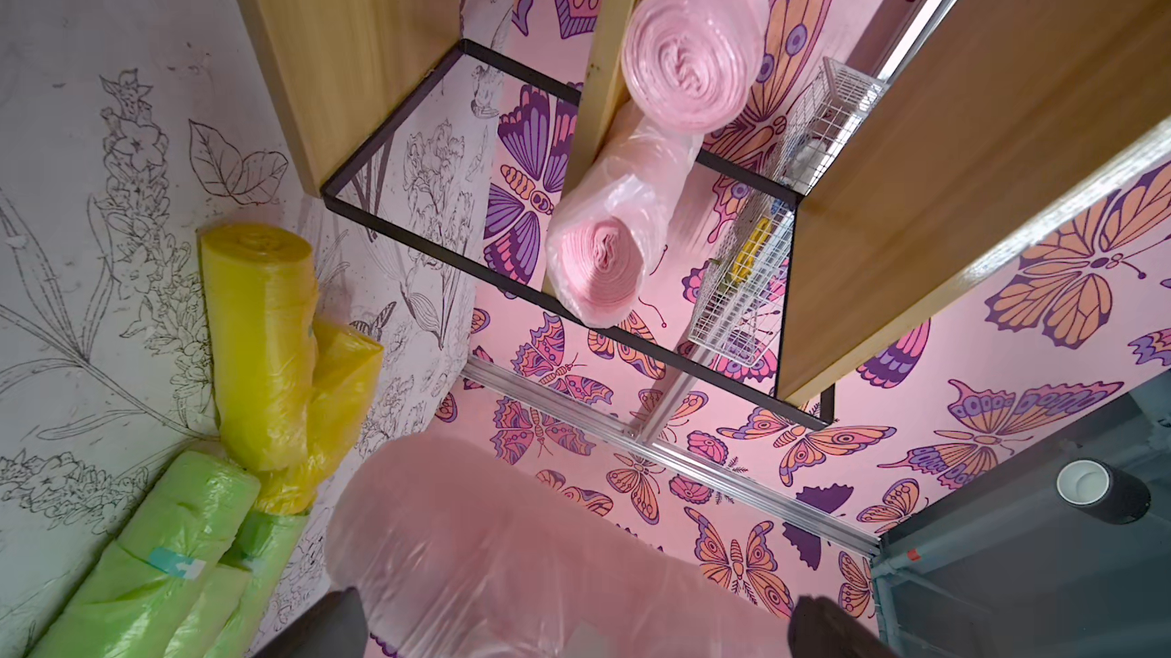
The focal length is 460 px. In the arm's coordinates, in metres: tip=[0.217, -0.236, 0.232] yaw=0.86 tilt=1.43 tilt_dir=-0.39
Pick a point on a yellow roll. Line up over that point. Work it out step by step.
Yellow roll: at (257, 262)
Going straight down, the gripper lands: left of the image
Error right in the image ≈ 0.011 m
Error up in the image ≈ -0.146 m
Image right, in the arm's axes = (cos(yaw), sin(yaw)) = (cos(0.86), sin(0.86)) = (0.652, 0.758)
Image up, in the arm's axes = (-sin(yaw), cos(yaw)) = (-0.758, 0.652)
Move = error right * image right + error up * image up = 0.011 * (0.652, 0.758) + (-0.146) * (-0.758, 0.652) = (0.118, -0.087) m
Target = tip + move = (0.217, -0.236) + (0.118, -0.087) = (0.335, -0.323) m
Distance to move = sqrt(0.118^2 + (-0.087)^2) = 0.147 m
Lined up before the move (within 0.02 m)? 0.147 >= 0.02, so no
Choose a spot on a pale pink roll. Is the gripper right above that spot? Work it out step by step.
Pale pink roll: at (694, 37)
Going straight down, the gripper lands: left of the image
Error right in the image ≈ 0.153 m
Error up in the image ≈ -0.082 m
Image right, in the arm's axes = (cos(yaw), sin(yaw)) = (cos(0.86), sin(0.86)) = (0.652, 0.758)
Image up, in the arm's axes = (-sin(yaw), cos(yaw)) = (-0.758, 0.652)
Move = error right * image right + error up * image up = 0.153 * (0.652, 0.758) + (-0.082) * (-0.758, 0.652) = (0.162, 0.063) m
Target = tip + move = (0.217, -0.236) + (0.162, 0.063) = (0.379, -0.173) m
Distance to move = sqrt(0.162^2 + 0.063^2) = 0.174 m
Lined up (within 0.02 m)? 0.174 >= 0.02, so no
